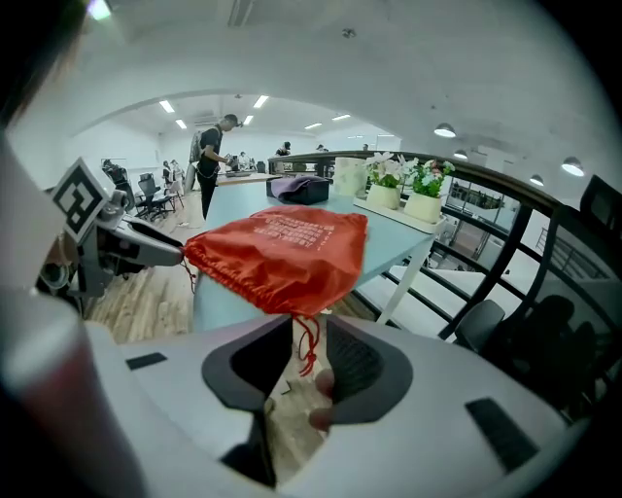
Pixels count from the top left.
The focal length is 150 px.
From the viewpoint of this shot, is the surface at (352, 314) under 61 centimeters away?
no
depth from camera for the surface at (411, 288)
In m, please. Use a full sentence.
The depth of the surface at (411, 288) is 0.797 meters.
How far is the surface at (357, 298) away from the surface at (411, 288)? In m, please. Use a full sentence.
The estimated distance from the surface at (411, 288) to the surface at (357, 298) is 0.414 meters.
